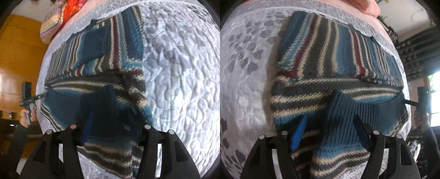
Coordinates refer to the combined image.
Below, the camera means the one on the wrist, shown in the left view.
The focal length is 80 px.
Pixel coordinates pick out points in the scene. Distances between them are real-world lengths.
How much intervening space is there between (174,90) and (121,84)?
9.0 centimetres

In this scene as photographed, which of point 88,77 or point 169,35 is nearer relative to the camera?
point 169,35

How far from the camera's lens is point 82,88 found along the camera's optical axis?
8.14 inches

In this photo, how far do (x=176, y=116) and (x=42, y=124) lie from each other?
757 millimetres

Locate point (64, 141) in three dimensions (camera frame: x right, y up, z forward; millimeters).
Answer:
(-39, -43, 54)

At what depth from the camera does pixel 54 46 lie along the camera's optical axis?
49.3 cm

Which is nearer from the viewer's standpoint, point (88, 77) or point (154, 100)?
point (154, 100)

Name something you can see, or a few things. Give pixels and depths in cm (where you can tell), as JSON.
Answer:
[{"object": "bedspread", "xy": [178, 68], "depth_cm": 9.9}, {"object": "orange wooden wardrobe", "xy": [16, 55]}]

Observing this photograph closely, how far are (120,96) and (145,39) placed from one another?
122 mm

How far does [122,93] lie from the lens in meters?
0.140

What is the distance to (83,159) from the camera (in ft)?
0.622

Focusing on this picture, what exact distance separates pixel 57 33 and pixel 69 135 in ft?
3.003

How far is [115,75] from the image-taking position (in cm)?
15.5

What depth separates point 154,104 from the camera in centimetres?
11.7

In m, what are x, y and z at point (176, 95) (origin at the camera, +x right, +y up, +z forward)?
(0.100, -0.008, 0.099)

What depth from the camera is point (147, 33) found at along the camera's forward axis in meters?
0.132

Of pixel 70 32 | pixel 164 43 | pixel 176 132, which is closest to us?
pixel 176 132

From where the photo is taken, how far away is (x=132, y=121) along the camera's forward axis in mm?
89
